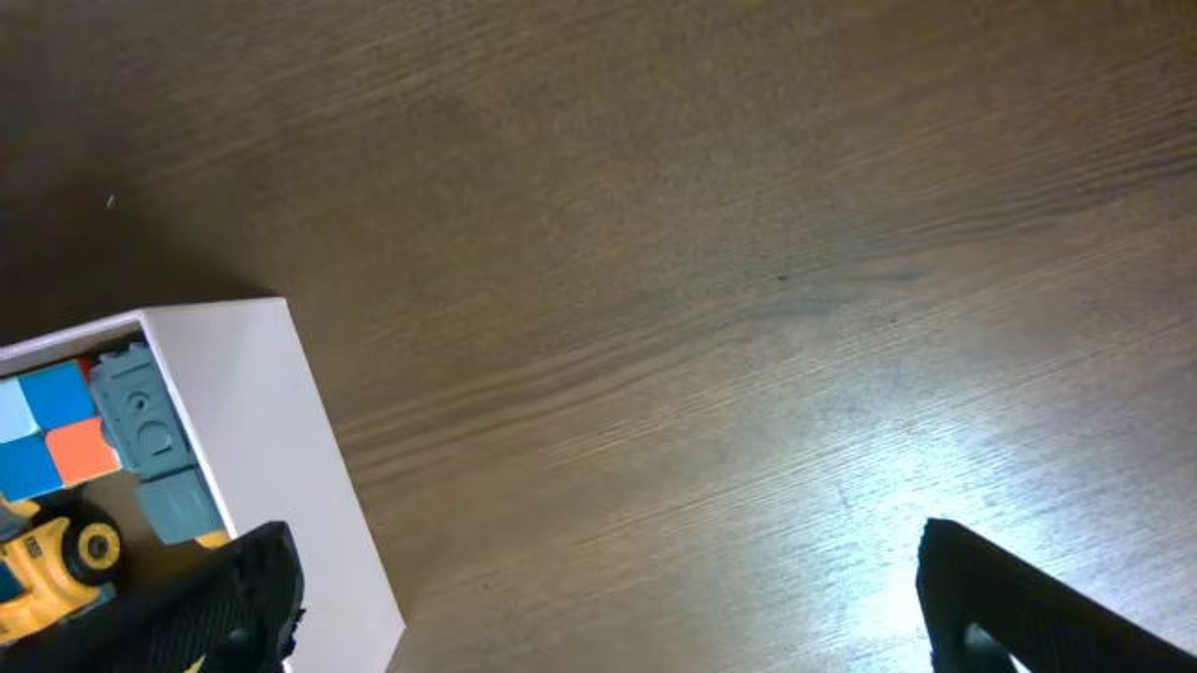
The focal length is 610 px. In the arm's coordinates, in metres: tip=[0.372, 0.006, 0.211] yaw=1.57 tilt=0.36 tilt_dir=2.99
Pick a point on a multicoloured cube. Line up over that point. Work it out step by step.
Multicoloured cube: at (57, 451)
Where the gripper would land: (571, 370)
Error right in the picture ≈ -0.217 m
Error up in the picture ≈ -0.027 m
Picture right, in the arm's axes = (cos(yaw), sin(yaw)) = (cos(1.57), sin(1.57)) = (0.001, 1.000)
Picture up, in the arm's axes = (-sin(yaw), cos(yaw)) = (-1.000, 0.001)
Move = error right × picture right + error up × picture up = -0.217 × (0.001, 1.000) + (-0.027) × (-1.000, 0.001) = (0.027, -0.217) m
New position = tip + move = (0.372, 0.006) + (0.027, -0.217) = (0.399, -0.211) m
Distance to move = √(0.027² + (-0.217)²) = 0.219 m
Lined up to begin with (within 0.02 m)? 0.219 ≥ 0.02, so no
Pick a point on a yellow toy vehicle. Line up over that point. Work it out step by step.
Yellow toy vehicle: at (60, 559)
Where the gripper would land: (571, 370)
Error right in the picture ≈ -0.232 m
Error up in the picture ≈ -0.081 m
Picture right, in the arm's axes = (cos(yaw), sin(yaw)) = (cos(1.57), sin(1.57)) = (0.001, 1.000)
Picture up, in the arm's axes = (-sin(yaw), cos(yaw)) = (-1.000, 0.001)
Move = error right × picture right + error up × picture up = -0.232 × (0.001, 1.000) + (-0.081) × (-1.000, 0.001) = (0.081, -0.232) m
New position = tip + move = (0.372, 0.006) + (0.081, -0.232) = (0.453, -0.226) m
Distance to move = √(0.081² + (-0.232)²) = 0.246 m
Lined up to begin with (within 0.02 m)? 0.246 ≥ 0.02, so no
